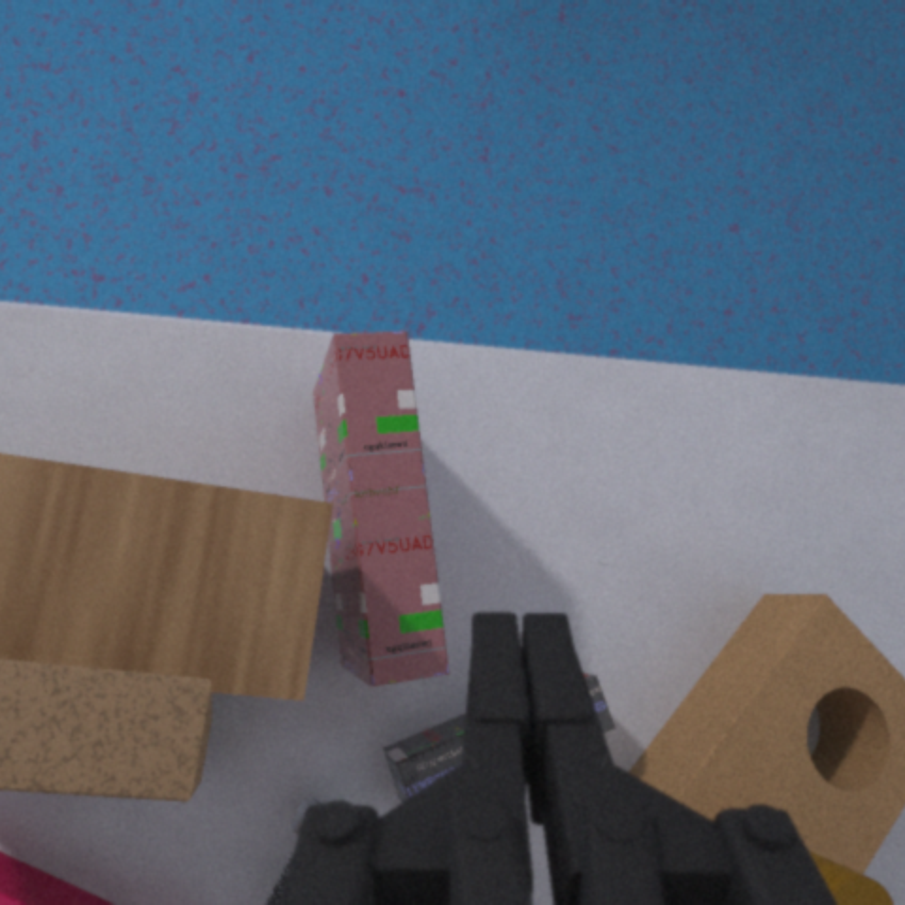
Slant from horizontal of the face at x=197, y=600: 0°
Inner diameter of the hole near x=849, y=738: 3.5 centimetres
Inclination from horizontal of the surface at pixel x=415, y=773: 0°
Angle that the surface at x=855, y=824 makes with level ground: 0°
